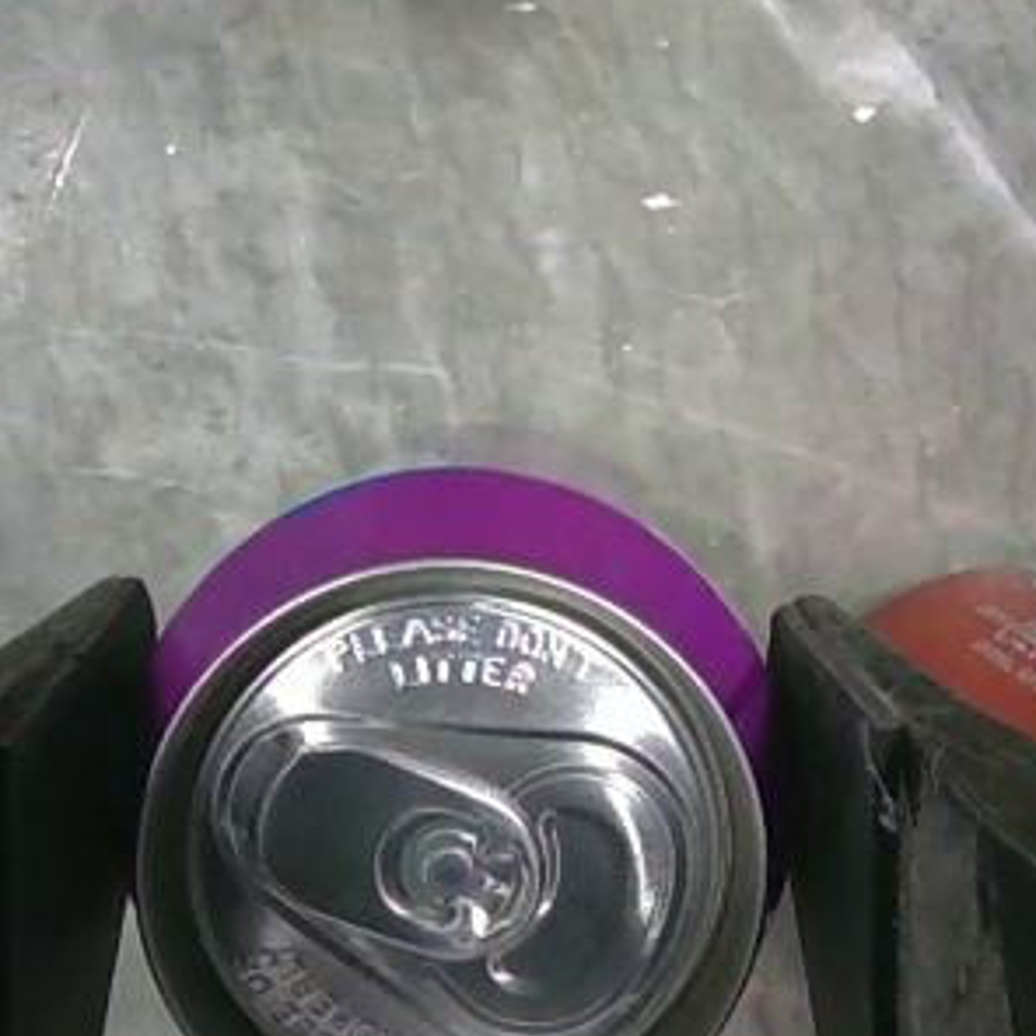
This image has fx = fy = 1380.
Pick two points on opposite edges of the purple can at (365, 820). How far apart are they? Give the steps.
True size ≈ 3.8 cm
Opposite edges: (141, 820), (764, 820)
Size in pixels = 764 - 141 = 623 px
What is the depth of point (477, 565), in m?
0.116
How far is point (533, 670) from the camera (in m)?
0.113
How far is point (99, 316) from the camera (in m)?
0.228
